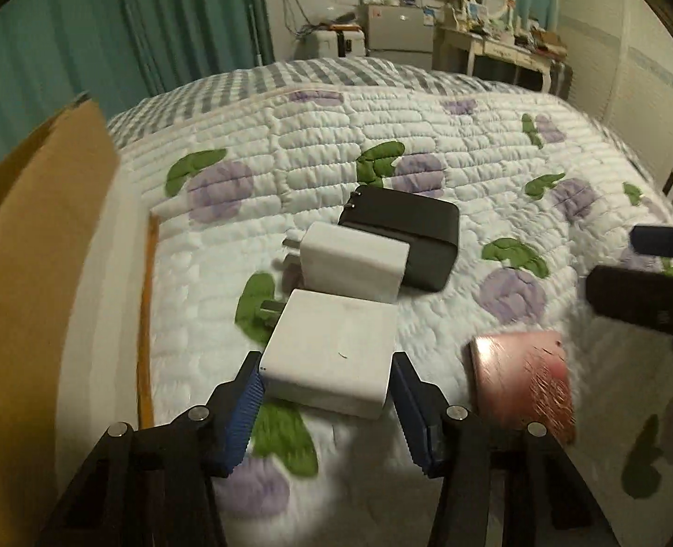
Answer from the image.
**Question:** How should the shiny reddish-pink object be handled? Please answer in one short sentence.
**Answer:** It should be grasped gently by its opposite edges to avoid scratching its glossy face.

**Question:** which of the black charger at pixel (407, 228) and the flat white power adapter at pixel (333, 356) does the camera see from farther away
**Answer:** The black charger.

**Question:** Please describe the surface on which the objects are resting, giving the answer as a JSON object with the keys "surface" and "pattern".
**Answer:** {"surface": "white quilted fabric", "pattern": "purple and green floral or fruit-like shapes"}

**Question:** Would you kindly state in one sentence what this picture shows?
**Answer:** A gripper is positioned around a white plug-in adapter, with another white adapter, a black one and a shiny reddish-pink object nearby, in an indoor room.

